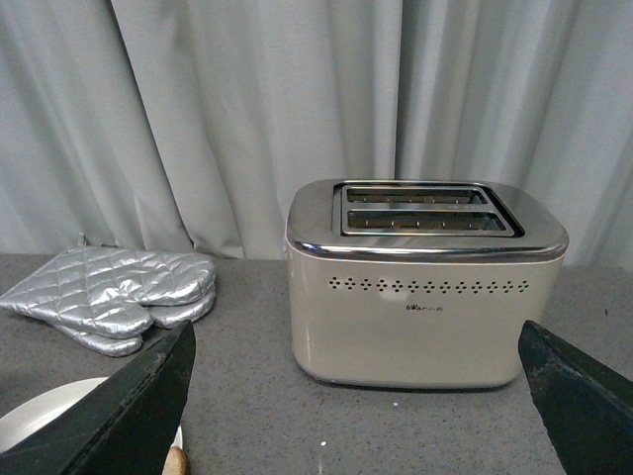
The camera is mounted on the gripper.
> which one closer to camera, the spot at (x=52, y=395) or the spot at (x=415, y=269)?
The spot at (x=415, y=269).
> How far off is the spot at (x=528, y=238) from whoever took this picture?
0.326 m.
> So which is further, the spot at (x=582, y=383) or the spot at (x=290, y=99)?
The spot at (x=290, y=99).
